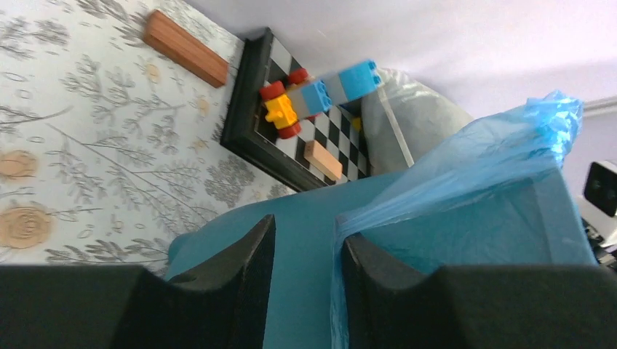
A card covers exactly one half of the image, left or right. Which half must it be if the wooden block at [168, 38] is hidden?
left
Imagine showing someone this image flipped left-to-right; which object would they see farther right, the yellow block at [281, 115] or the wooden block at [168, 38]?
the wooden block
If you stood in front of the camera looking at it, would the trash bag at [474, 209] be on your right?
no
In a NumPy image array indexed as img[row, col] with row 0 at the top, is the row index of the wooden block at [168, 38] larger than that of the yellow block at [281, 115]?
no
